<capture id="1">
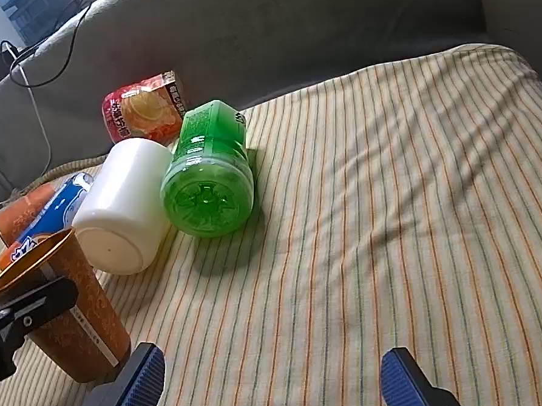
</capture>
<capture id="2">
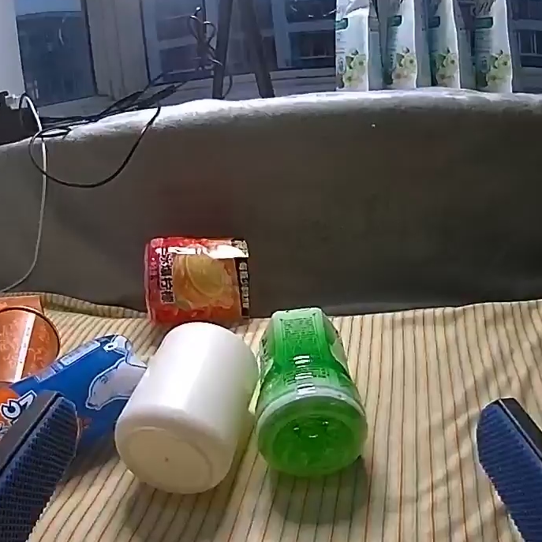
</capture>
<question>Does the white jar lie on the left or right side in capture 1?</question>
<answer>left</answer>
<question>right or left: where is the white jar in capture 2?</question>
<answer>left</answer>
